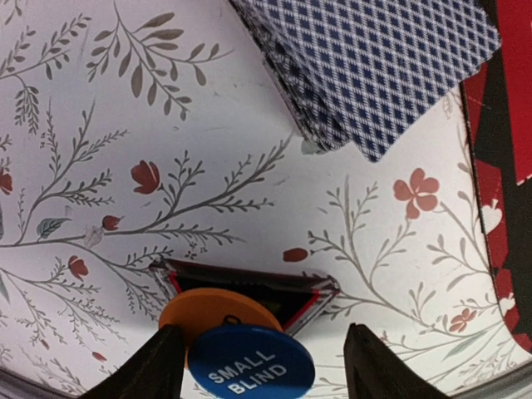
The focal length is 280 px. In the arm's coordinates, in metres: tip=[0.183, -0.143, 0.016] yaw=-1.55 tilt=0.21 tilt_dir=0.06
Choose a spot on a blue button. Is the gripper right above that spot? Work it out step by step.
Blue button: pixel (237, 361)
Where the gripper would land: (264, 339)
Gap right in the picture ≈ -0.010 m
Gap up in the picture ≈ -0.005 m
Picture right, in the arm's axes = (cos(yaw), sin(yaw)) = (cos(-1.55), sin(-1.55)) = (0.021, -1.000)
Picture up, in the arm's axes = (-sin(yaw), cos(yaw)) = (1.000, 0.021)
Move = gap right · picture right + gap up · picture up = -0.010 · (0.021, -1.000) + (-0.005) · (1.000, 0.021) = (-0.005, 0.010) m
New position = tip + move = (0.183, -0.143) + (-0.005, 0.010) = (0.178, -0.133) m
Length of the move = √((-0.005)² + 0.010²) = 0.011 m
Lined up (within 0.02 m)? 0.011 < 0.02, so yes
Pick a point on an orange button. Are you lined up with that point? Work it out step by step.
Orange button: pixel (200, 309)
Where the gripper would land: (264, 339)
Gap right in the picture ≈ -0.022 m
Gap up in the picture ≈ 0.015 m
Picture right, in the arm's axes = (cos(yaw), sin(yaw)) = (cos(-1.55), sin(-1.55)) = (0.021, -1.000)
Picture up, in the arm's axes = (-sin(yaw), cos(yaw)) = (1.000, 0.021)
Move = gap right · picture right + gap up · picture up = -0.022 · (0.021, -1.000) + 0.015 · (1.000, 0.021) = (0.015, 0.022) m
New position = tip + move = (0.183, -0.143) + (0.015, 0.022) = (0.198, -0.121) m
Length of the move = √(0.015² + 0.022²) = 0.027 m
Lined up (within 0.02 m)? 0.027 ≥ 0.02, so no
